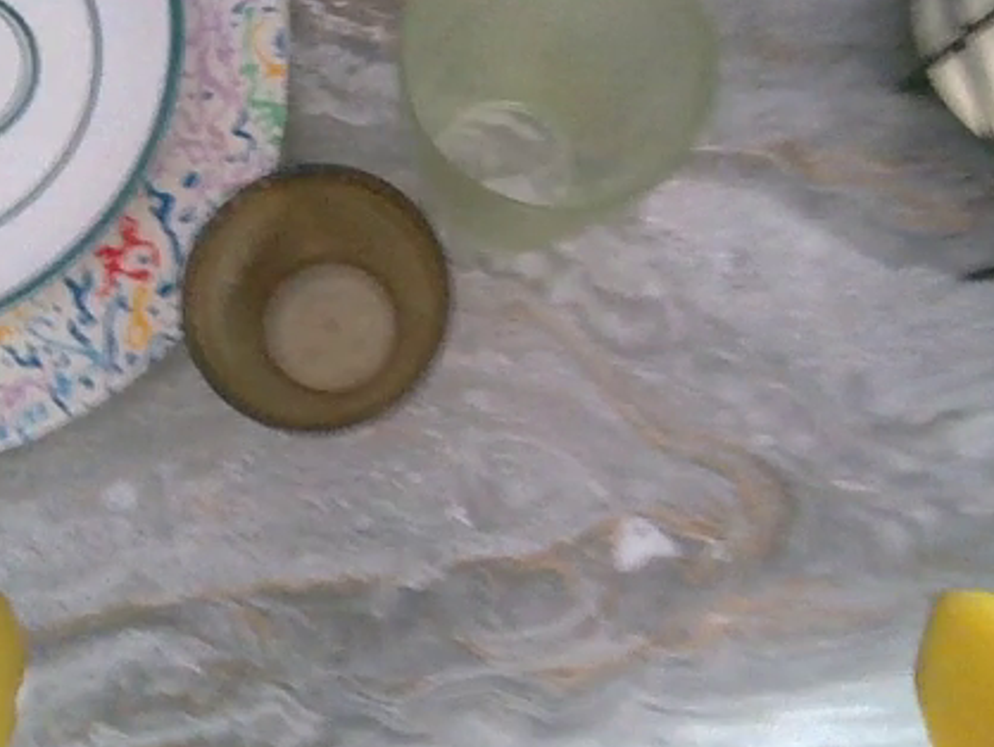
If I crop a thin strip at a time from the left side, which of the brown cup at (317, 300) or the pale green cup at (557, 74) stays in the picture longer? the pale green cup
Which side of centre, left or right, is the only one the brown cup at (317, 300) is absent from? right
